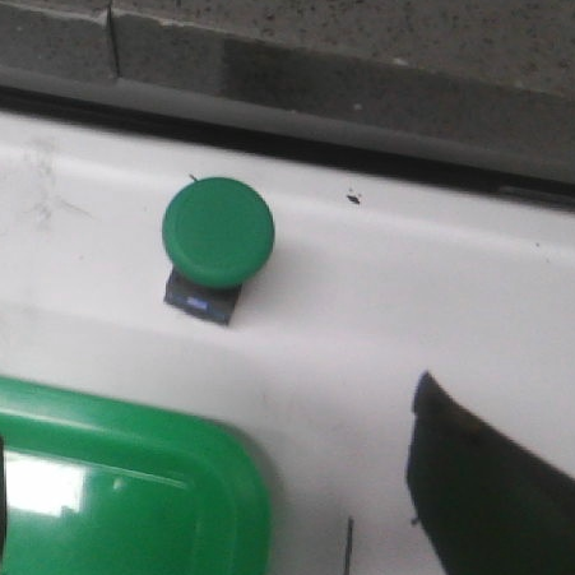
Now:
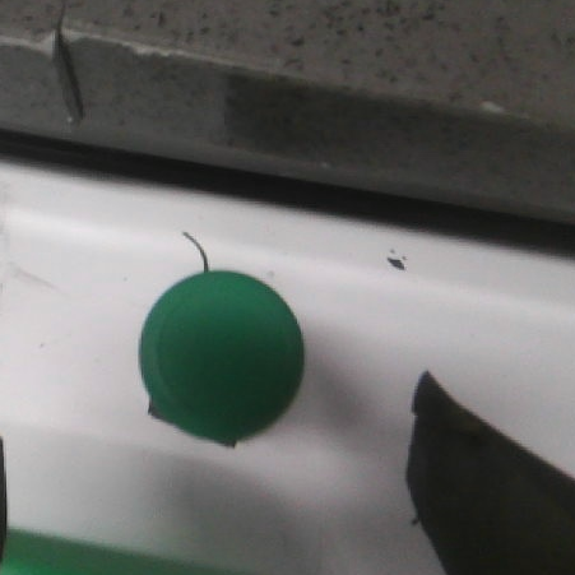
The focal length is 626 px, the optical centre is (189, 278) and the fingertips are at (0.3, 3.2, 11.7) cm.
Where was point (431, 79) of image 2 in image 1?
[359, 43]
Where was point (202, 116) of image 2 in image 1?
[205, 72]
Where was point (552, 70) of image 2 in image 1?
[441, 37]
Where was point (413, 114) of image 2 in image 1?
[349, 67]
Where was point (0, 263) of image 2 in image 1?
[49, 196]
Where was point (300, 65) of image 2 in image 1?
[271, 33]
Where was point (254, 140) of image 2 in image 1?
[242, 92]
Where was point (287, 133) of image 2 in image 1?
[265, 85]
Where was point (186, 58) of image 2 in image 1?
[195, 27]
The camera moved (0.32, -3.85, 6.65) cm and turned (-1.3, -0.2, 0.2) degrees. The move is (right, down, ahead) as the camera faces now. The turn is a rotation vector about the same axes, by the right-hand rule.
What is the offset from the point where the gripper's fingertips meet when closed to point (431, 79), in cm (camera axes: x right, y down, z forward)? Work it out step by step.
In image 1: (359, 43)
Lens distortion: small
Without the rotation = (359, 43) rotated by (1.3, 0.2, -0.2) degrees = (362, 26)
Parallax in x = 362 - 431 = -69 px
Pixels from centre = 362 - 189 = 173 px
Depth = (focal length * move right - pixels from centre * move ahead) / parallax = (626 * 0.32 - 173 * 6.65) / (-69) = (200.32 - 1150.45) / (-69) = -950.13 / (-69) = 13.8 cm
Right of the camera = (x - centre x) * depth / focal length = (431 - 189) * 13.8 / 626 = 5.3 cm
Down from the camera = (y - centre y) * depth / focal length = (79 - 278) * 13.8 / 626 = -4.4 cm
Offset = (right, down, depth) - fingertips = (5.3, -4.4, 13.8) - (0.3, 3.2, 11.7) = (5.0, -7.6, 2.1) cm
Between the fingers? no
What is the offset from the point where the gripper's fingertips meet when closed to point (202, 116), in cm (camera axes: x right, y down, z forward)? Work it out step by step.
In image 1: (205, 72)
Lens distortion: small
Without the rotation = (205, 72) rotated by (1.3, 0.2, -0.2) degrees = (207, 56)
Parallax in y = 56 - 116 = -60 px
Pixels from centre = 56 - 278 = -222 px
Depth = (focal length * move down - pixels from centre * move ahead) / parallax = (626 * (-3.85) - (-222) * 6.65) / (-60) = (-2410.1 - (-1476.3)) / (-60) = -933.8 / (-60) = 15.6 cm
Right of the camera = (x - centre x) * depth / focal length = (202 - 189) * 15.6 / 626 = 0.3 cm
Down from the camera = (y - centre y) * depth / focal length = (116 - 278) * 15.6 / 626 = -4.0 cm
Offset = (right, down, depth) - fingertips = (0.3, -4.0, 15.6) - (0.3, 3.2, 11.7) = (0.0, -7.2, 3.9) cm
Between the fingers? no
